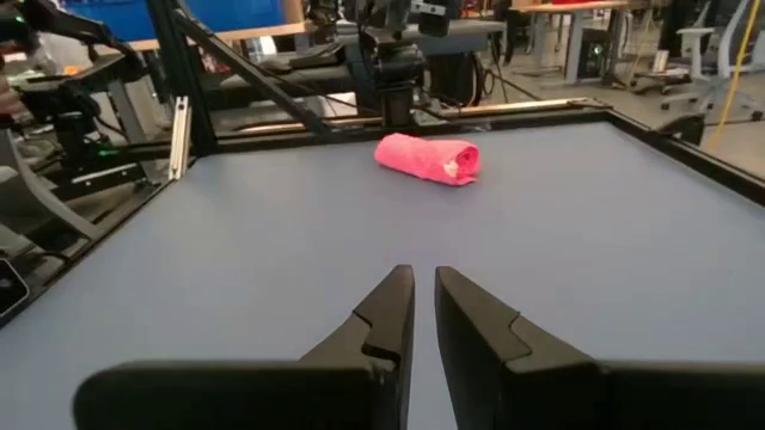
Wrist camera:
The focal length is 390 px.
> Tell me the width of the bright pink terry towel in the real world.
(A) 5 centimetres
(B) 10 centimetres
(A)
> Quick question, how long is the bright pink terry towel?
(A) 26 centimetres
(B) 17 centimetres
(B)
